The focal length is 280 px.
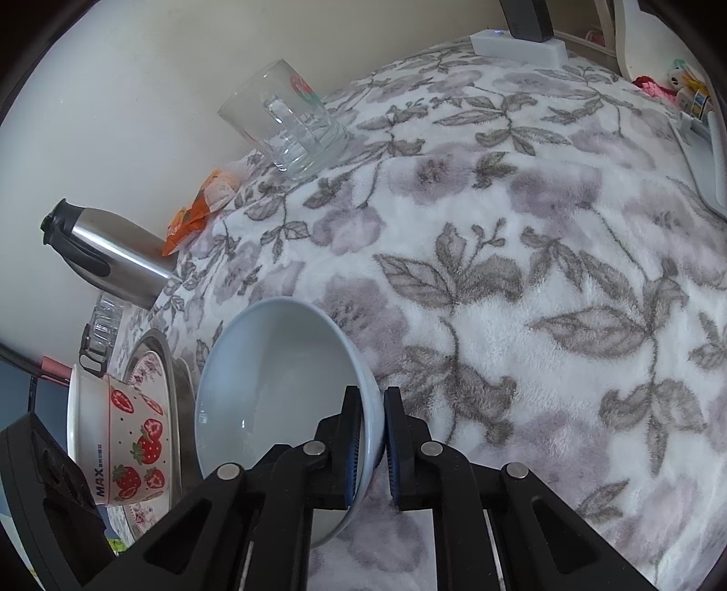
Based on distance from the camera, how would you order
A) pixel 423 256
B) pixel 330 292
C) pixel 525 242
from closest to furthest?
pixel 525 242, pixel 423 256, pixel 330 292

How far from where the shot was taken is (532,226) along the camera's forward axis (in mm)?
125

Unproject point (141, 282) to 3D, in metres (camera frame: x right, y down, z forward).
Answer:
(-0.367, -0.063, 0.338)

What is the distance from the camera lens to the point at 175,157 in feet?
1.215

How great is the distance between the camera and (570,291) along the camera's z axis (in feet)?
0.349

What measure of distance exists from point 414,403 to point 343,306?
2.86 inches

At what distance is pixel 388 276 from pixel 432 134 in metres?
0.132

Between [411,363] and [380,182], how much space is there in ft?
0.446

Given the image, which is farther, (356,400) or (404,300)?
(404,300)

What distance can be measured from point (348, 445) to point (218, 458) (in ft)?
0.323

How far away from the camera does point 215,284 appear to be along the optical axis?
271 mm

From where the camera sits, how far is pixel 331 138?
222mm

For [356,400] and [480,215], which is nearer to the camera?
[356,400]

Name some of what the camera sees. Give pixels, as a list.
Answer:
- steel thermos (105, 254)
- white power strip (518, 46)

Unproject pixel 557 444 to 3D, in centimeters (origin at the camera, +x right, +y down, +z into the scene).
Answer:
(8.0, 5.3, 9.0)

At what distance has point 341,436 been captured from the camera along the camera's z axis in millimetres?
85

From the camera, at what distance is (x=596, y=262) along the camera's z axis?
102 millimetres

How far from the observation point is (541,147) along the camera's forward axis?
0.438ft
